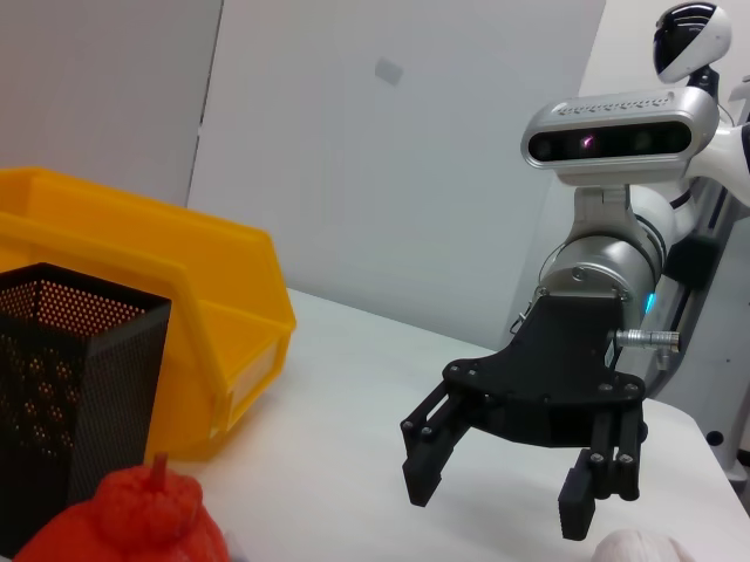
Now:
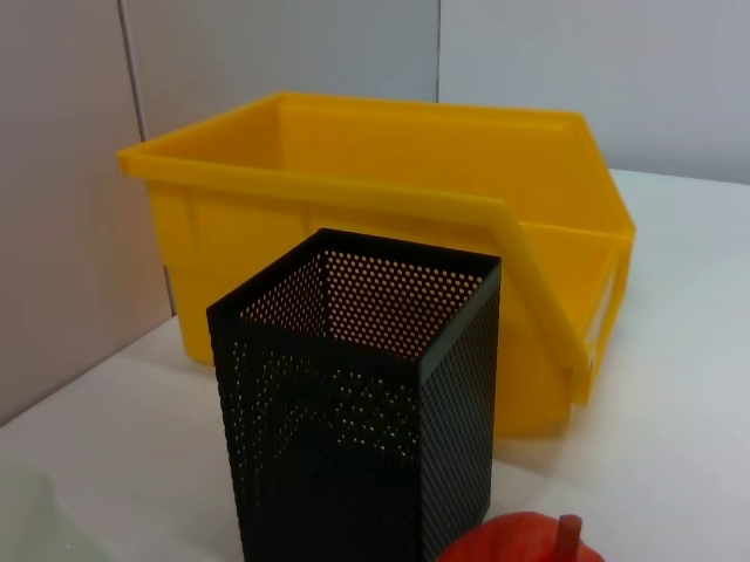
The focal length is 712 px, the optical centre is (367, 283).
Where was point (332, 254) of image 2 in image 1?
[46, 283]
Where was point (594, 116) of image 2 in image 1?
[308, 253]
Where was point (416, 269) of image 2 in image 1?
[106, 301]
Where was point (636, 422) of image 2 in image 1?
[267, 458]
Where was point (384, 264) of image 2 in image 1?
[87, 295]
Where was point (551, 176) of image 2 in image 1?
[242, 273]
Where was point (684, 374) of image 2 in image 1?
[313, 433]
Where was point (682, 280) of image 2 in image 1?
[336, 376]
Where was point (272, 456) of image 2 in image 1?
out of view
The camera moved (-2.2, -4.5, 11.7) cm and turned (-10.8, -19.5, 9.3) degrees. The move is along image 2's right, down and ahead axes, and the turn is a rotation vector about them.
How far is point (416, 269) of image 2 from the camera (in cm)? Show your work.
In image 1: (106, 301)
Lens distortion: small
Corrected for the turn = (106, 301) rotated by (10.8, 19.5, -9.3) degrees = (353, 189)
Disparity in y = 189 - 269 = -80 px
Pixels from centre = 189 - 283 = -94 px
Depth = (focal length * move down - pixels from centre * move ahead) / disparity = (712 * (-4.5) - (-94) * 11.7) / (-80) = (-3204 - (-1099.8)) / (-80) = -2104.2 / (-80) = 26.3 cm
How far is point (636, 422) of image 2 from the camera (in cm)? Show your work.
In image 1: (267, 458)
Lens distortion: small
Corrected for the turn = (267, 458) rotated by (10.8, 19.5, -9.3) degrees = (530, 315)
Disparity in y = 315 - 422 = -107 px
Pixels from centre = 315 - 283 = 32 px
Depth = (focal length * move down - pixels from centre * move ahead) / disparity = (712 * (-4.5) - 32 * 11.7) / (-107) = (-3204 - 374.4) / (-107) = -3578.4 / (-107) = 33.4 cm
